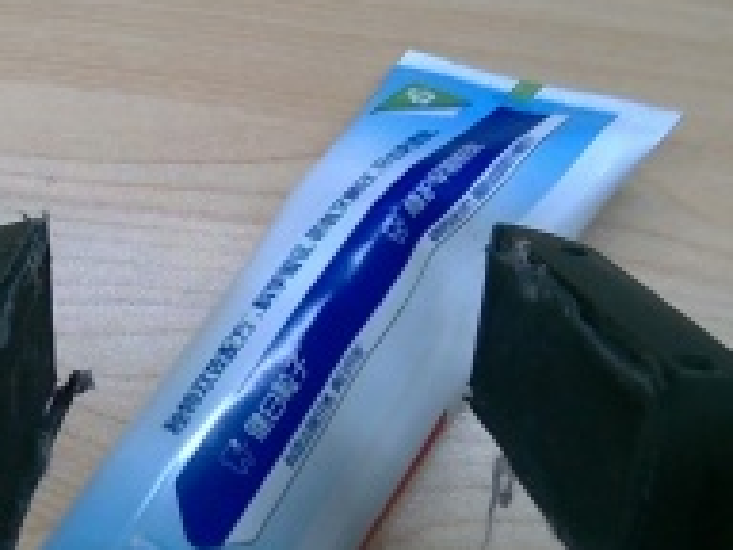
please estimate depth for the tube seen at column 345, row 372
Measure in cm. 13.4 cm
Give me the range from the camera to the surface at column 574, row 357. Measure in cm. 9.1 cm
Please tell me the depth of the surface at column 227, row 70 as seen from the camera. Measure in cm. 19.4 cm
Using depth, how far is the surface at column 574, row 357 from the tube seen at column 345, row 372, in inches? 2.0 in
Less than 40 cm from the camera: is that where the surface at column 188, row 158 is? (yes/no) yes
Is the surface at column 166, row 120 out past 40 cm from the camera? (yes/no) no
